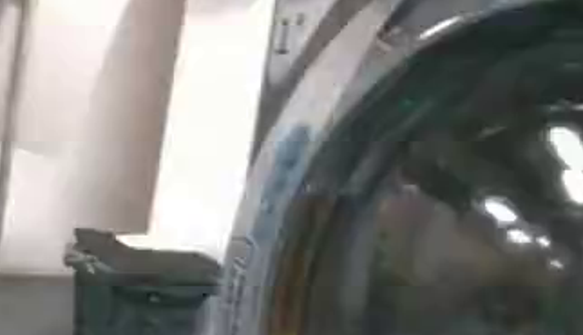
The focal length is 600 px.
the spot at (274, 95) depth from viewpoint = 22.2 inches.
the spot at (303, 317) to the spot at (366, 98) straight line = 7.3 inches.
the spot at (292, 86) depth value = 21.4 inches.
the spot at (366, 98) depth value = 17.0 inches.
